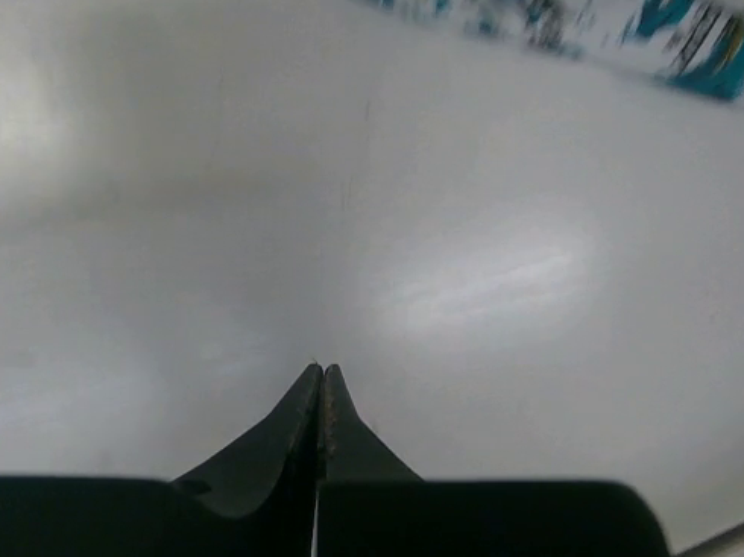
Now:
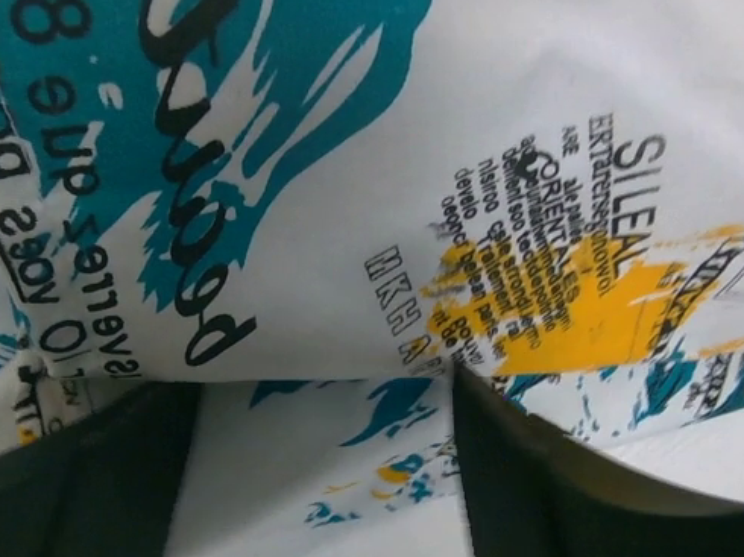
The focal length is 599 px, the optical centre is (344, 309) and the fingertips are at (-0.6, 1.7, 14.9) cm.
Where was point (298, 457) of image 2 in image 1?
out of view
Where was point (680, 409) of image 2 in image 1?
[660, 50]
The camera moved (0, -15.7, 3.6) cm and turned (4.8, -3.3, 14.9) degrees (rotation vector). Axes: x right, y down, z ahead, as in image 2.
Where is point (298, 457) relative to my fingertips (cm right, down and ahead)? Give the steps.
Same point in image 1: out of view, so can't triangulate
Depth: about 15.5 cm
Right of the camera = (x - centre x) * depth / focal length = (298 - 344) * 15.5 / 599 = -1.2 cm
Down from the camera = (y - centre y) * depth / focal length = (457 - 309) * 15.5 / 599 = 3.8 cm
From the fingertips = (right, down, depth) - fingertips = (-1.2, 3.8, 15.5) - (-0.6, 1.7, 14.9) = (-0.6, 2.1, 0.6) cm
Between the fingers? no
